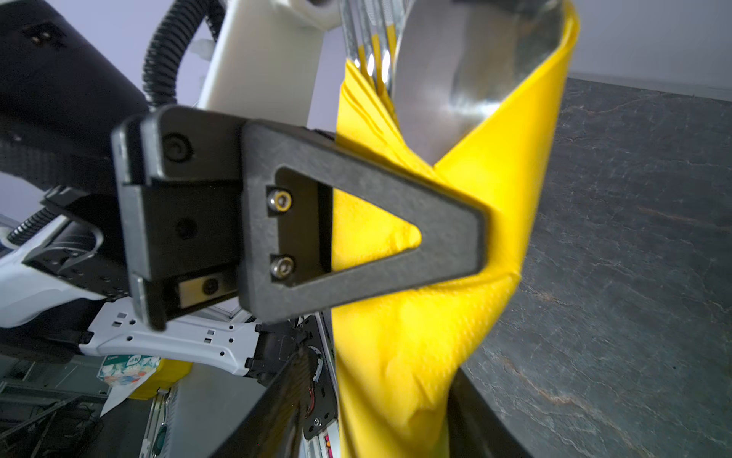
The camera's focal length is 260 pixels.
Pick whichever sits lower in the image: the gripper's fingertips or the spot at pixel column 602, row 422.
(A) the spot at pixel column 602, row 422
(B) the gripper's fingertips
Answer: (A) the spot at pixel column 602, row 422
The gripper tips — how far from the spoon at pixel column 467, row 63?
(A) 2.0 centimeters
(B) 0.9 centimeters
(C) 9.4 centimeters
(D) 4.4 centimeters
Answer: (C) 9.4 centimeters
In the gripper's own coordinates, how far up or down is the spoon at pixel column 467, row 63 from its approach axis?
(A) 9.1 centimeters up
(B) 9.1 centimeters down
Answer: (A) 9.1 centimeters up
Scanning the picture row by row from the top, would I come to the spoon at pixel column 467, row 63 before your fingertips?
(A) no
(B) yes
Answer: (B) yes
